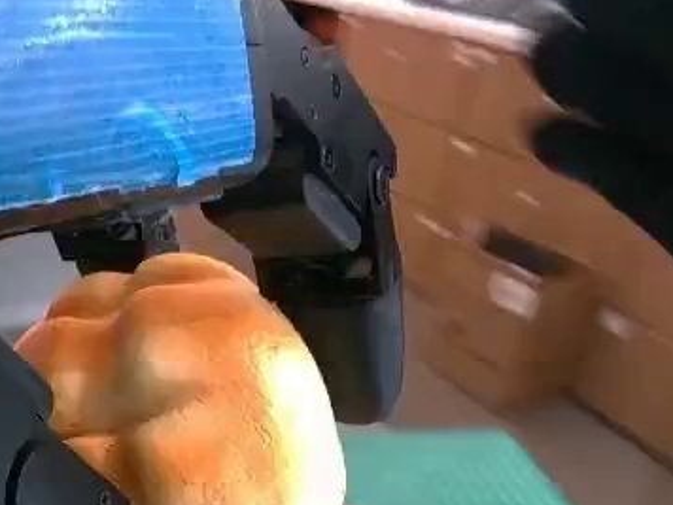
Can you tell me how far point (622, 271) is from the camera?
1.882 m

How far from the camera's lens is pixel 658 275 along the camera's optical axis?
1810mm

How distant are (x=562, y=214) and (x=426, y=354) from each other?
21.49 inches

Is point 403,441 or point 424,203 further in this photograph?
point 424,203

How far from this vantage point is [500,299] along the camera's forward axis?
1959 mm

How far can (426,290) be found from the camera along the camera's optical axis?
7.255 feet

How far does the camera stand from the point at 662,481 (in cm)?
177.7

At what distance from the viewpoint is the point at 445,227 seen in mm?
2316

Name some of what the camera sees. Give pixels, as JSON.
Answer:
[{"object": "bread roll", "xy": [184, 424]}]

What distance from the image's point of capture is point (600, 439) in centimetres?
190.6

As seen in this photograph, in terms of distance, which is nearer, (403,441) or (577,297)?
(403,441)

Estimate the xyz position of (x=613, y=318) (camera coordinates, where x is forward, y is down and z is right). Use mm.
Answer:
(1910, 167, 680)

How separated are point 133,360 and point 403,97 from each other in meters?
2.354

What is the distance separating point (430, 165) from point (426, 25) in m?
0.418

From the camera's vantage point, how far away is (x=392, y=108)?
245.9cm

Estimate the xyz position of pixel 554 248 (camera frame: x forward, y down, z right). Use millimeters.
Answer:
(2021, -7, 567)

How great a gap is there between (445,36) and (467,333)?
0.878 metres
